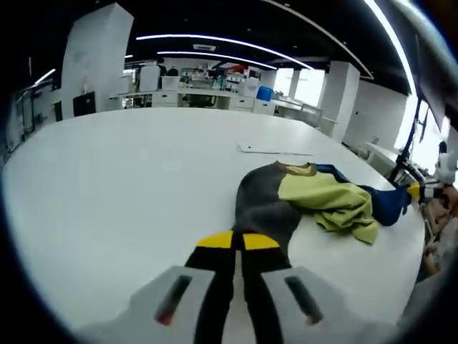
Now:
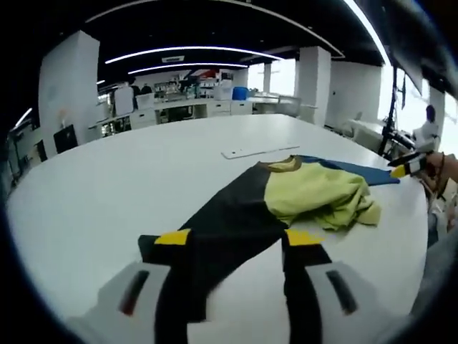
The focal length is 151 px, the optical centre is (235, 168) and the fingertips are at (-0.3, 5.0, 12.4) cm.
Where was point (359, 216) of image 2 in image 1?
[356, 228]
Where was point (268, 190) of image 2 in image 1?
[280, 189]
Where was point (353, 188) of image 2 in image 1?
[358, 201]
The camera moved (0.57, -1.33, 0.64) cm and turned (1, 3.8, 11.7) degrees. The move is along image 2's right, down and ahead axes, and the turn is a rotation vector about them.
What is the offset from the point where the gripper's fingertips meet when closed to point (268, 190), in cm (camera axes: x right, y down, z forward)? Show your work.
Match in image 1: (280, 189)
Lens distortion: small
Without the rotation = (280, 189) rotated by (-1, -3.8, -11.7) degrees = (273, 183)
Parallax in y = 183 − 190 = -7 px, too small to triangulate
Depth ≈ 28.8 cm
Right of the camera ≈ 6.4 cm
Down from the camera ≈ 4.5 cm
Offset = (right, down, depth) − fingertips = (6.4, 4.5, 28.8) − (-0.3, 5.0, 12.4) = (6.7, -0.5, 16.4) cm
Would the fingertips close on that exact spot? no
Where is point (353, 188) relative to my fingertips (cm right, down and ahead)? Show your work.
Match in image 1: (358, 201)
Lens distortion: too large to triangulate
Depth ≈ 19.4 cm
Right of the camera ≈ 19.8 cm
Down from the camera ≈ 3.5 cm
Offset = (right, down, depth) − fingertips = (19.8, 3.5, 19.4) − (-0.3, 5.0, 12.4) = (20.1, -1.5, 7.0) cm
Would the fingertips close on that exact spot? no
